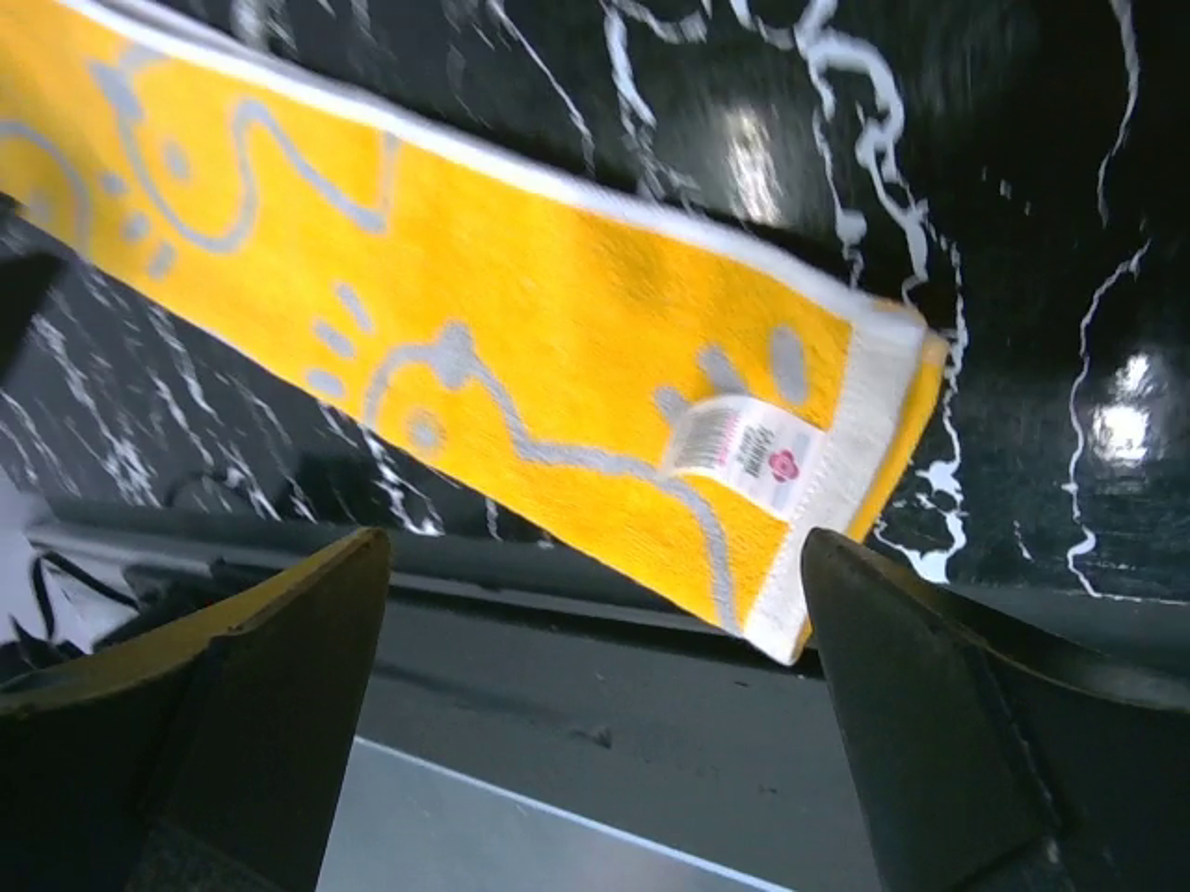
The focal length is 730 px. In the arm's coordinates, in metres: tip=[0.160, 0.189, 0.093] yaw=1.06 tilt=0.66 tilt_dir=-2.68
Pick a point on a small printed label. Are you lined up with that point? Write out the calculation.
Small printed label: pixel (737, 441)
Where the gripper would land, going straight down: (738, 411)
Error right in the picture ≈ 0.001 m
Error up in the picture ≈ -0.010 m
Picture right, in the arm's axes = (cos(yaw), sin(yaw)) = (cos(1.06), sin(1.06)) = (0.489, 0.872)
Picture up, in the arm's axes = (-sin(yaw), cos(yaw)) = (-0.872, 0.489)
Move = error right · picture right + error up · picture up = 0.001 · (0.489, 0.872) + (-0.010) · (-0.872, 0.489) = (0.009, -0.004) m
Goal = tip + move = (0.160, 0.189) + (0.009, -0.004) = (0.169, 0.185) m
Length of the move = √(0.009² + (-0.004)²) = 0.010 m
Lined up (within 0.02 m)? 0.010 < 0.02, so yes
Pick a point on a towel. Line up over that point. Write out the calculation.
Towel: pixel (517, 320)
Where the gripper would land, going straight down: (738, 411)
Error right in the picture ≈ -0.074 m
Error up in the picture ≈ 0.014 m
Picture right, in the arm's axes = (cos(yaw), sin(yaw)) = (cos(1.06), sin(1.06)) = (0.489, 0.872)
Picture up, in the arm's axes = (-sin(yaw), cos(yaw)) = (-0.872, 0.489)
Move = error right · picture right + error up · picture up = -0.074 · (0.489, 0.872) + 0.014 · (-0.872, 0.489) = (-0.048, -0.058) m
Goal = tip + move = (0.160, 0.189) + (-0.048, -0.058) = (0.112, 0.131) m
Length of the move = √((-0.048)² + (-0.058)²) = 0.075 m
Already lined up (within 0.02 m)? 0.075 ≥ 0.02, so no
